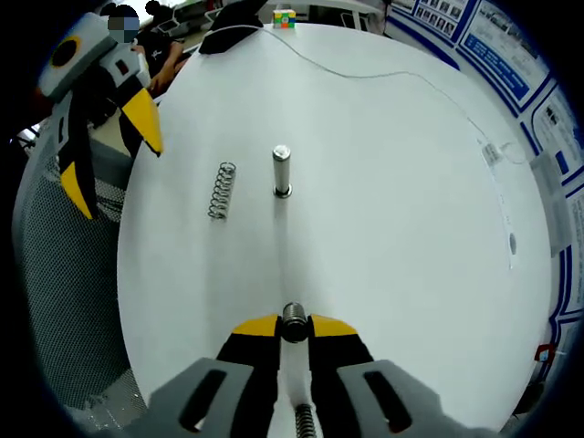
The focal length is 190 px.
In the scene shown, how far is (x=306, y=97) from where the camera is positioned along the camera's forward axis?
20.9 cm

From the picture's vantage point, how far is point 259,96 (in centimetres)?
20.8

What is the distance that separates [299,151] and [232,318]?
0.545 ft

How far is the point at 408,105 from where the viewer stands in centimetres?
22.1

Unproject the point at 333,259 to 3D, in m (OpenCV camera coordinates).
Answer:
(0.032, 0.028, 0.157)

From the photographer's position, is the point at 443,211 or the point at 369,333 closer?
the point at 369,333

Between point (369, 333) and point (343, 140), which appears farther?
point (343, 140)

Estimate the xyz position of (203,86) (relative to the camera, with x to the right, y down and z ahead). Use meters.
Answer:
(-0.143, -0.219, 0.218)

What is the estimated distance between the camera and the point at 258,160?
0.589 feet

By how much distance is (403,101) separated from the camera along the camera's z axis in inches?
8.76

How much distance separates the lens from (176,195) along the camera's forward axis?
0.548 feet

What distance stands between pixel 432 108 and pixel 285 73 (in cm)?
25.9

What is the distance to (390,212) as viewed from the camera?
17.0 cm

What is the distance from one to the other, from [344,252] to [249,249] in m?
0.080

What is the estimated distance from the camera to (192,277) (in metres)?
0.147

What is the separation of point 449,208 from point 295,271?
7.67 inches

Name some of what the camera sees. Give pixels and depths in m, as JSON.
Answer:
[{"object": "spring", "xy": [294, 321], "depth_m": 0.105}]

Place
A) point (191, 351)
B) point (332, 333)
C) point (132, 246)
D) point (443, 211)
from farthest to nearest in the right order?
point (443, 211)
point (132, 246)
point (191, 351)
point (332, 333)
